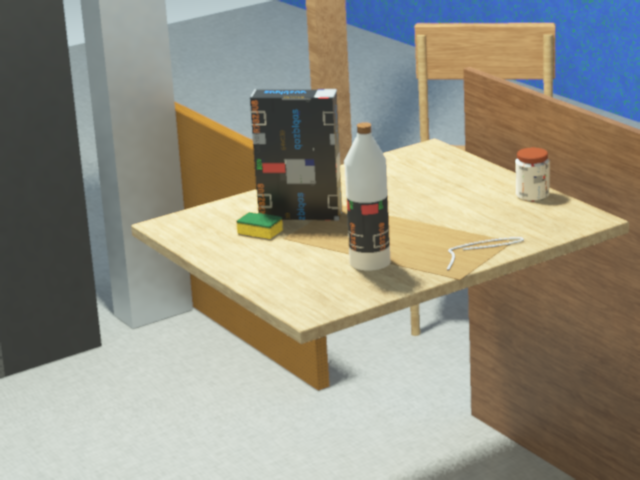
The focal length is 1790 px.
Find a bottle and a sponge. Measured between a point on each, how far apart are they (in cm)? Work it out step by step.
Bottle: at (367, 202), depth ≈ 372.9 cm
Sponge: at (259, 225), depth ≈ 397.5 cm
Gap in the image plane ≈ 23.8 cm
Depth gap = 397.5 - 372.9 = 24.6 cm
Straight-line distance = sqrt(gap in the image plane^2 + depth gap^2) = sqrt(23.8^2 + 24.6^2) = 34.2 cm
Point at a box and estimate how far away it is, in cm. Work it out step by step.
Location: (297, 154)
Edge pixels: (293, 90), (299, 219)
Span in pixels = sqrt((299 - 293)^2 + (219 - 90)^2) = 129 px
True span ≈ 29.9 cm
Distance = focal length * true span / span in pixels = 1790 * 29.9 / 129 = 414.9 cm
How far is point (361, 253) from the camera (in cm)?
377.9
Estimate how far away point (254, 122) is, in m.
3.989
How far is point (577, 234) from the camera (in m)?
3.913
